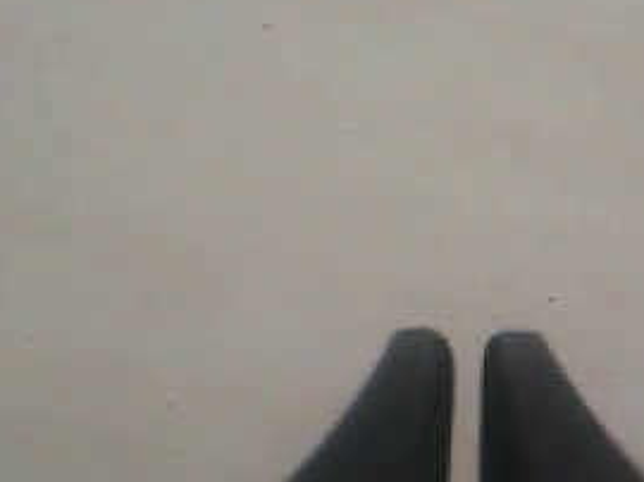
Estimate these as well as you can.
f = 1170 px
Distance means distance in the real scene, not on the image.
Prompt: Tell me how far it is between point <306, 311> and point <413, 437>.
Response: Close to 32 centimeters.

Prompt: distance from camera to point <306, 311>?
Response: Roughly 41 centimeters.

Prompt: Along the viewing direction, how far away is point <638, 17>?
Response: About 66 centimeters.

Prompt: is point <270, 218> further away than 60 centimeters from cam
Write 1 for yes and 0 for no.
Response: 0

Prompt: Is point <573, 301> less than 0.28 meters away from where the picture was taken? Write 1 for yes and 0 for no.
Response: 0

